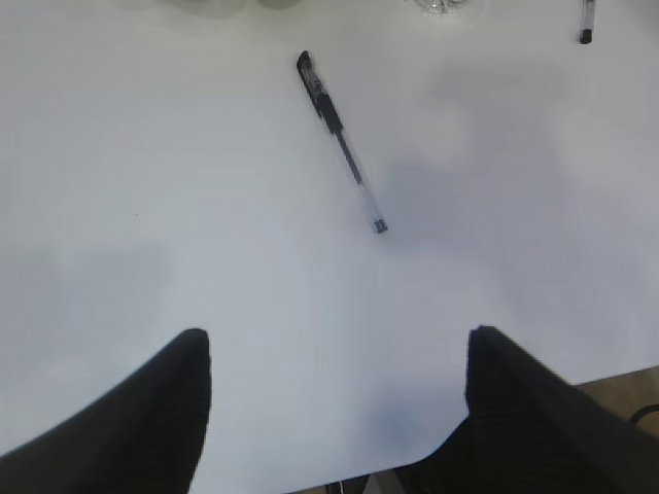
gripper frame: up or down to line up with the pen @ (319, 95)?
up
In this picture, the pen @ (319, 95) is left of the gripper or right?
left
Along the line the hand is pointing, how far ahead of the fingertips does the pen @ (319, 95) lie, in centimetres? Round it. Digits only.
29
